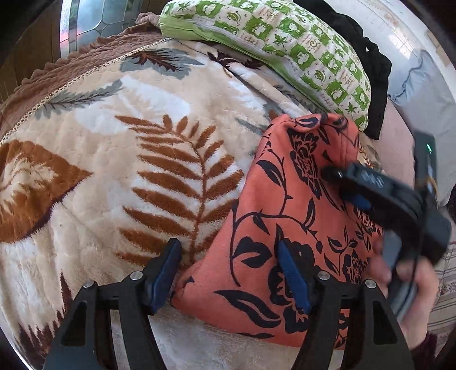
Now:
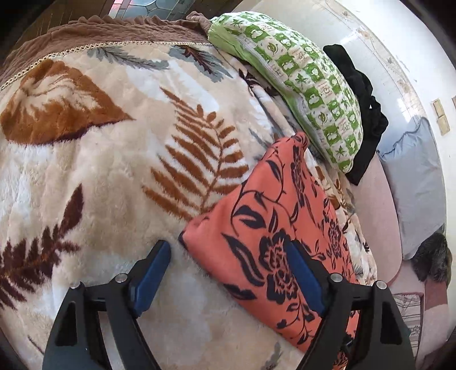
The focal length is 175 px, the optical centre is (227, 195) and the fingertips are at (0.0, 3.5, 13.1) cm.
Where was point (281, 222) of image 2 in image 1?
[290, 237]
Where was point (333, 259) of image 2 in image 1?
[366, 239]
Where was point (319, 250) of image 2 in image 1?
[349, 237]
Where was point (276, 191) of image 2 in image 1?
[278, 201]
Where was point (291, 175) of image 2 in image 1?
[294, 167]
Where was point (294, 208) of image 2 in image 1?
[308, 208]
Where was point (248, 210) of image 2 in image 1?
[249, 243]
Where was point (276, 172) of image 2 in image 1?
[273, 175]
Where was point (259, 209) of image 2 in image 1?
[260, 237]
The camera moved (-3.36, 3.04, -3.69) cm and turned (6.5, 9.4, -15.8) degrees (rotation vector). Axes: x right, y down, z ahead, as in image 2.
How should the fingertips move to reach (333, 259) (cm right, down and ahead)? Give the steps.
Match in image 1: (366, 239)
Lens distortion: too large to triangulate
Depth by eye: about 24.4 cm
Right of the camera: about 18.0 cm
Down from the camera: about 10.9 cm
Offset = (right, down, depth) - fingertips = (18.0, 10.9, 24.4) - (0.0, 3.5, 13.1) = (18.0, 7.4, 11.3) cm
Would closing now pinch that exact spot? no
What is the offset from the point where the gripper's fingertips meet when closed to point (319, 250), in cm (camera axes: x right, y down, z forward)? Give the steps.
Match in image 1: (349, 237)
Lens distortion: too large to triangulate
Depth by eye: about 21.8 cm
Right of the camera: about 13.4 cm
Down from the camera: about 7.9 cm
Offset = (right, down, depth) - fingertips = (13.4, 7.9, 21.8) - (0.0, 3.5, 13.1) = (13.4, 4.4, 8.7) cm
Would closing now pinch that exact spot? no
